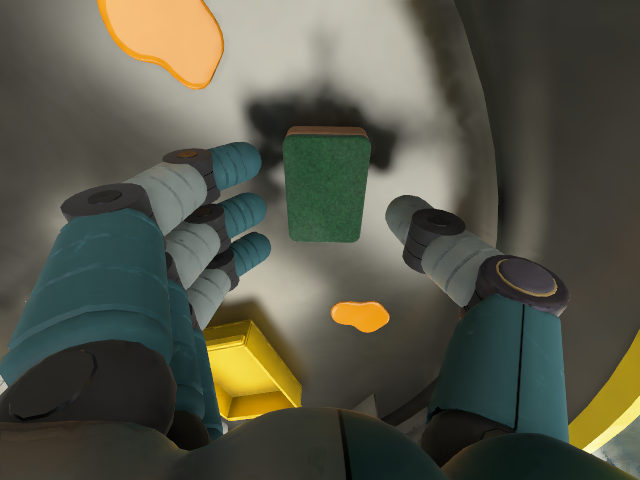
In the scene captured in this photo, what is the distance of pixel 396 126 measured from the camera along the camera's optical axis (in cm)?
21.5

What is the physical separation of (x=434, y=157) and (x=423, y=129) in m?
0.03

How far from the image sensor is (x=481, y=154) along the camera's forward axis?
0.744 ft

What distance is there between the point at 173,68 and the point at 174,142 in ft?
0.18

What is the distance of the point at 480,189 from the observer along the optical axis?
9.67 inches

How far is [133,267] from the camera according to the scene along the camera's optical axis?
7.7cm

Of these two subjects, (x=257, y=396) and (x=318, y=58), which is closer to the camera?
(x=318, y=58)

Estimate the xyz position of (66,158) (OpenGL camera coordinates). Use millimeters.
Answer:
(-224, 72, -236)

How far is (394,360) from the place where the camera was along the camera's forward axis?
42.0cm

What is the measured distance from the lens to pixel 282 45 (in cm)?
18.5

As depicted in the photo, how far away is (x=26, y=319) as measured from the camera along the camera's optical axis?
0.06 meters

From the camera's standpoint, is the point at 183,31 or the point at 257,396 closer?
the point at 183,31

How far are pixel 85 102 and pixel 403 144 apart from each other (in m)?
0.26

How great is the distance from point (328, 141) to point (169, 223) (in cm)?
12.0

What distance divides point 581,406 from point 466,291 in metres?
0.19

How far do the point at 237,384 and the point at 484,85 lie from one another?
533mm

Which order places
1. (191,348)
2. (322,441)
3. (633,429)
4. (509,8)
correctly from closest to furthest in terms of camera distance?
(322,441) → (191,348) → (509,8) → (633,429)

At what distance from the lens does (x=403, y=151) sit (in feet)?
0.74

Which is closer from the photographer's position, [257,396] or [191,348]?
[191,348]

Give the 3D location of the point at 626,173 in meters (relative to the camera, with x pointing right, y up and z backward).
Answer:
(0.143, 0.031, -0.125)

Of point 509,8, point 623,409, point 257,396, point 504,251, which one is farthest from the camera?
point 257,396

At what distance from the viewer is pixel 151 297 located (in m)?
0.07

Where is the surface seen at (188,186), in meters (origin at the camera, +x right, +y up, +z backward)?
(-0.066, 0.027, -0.134)
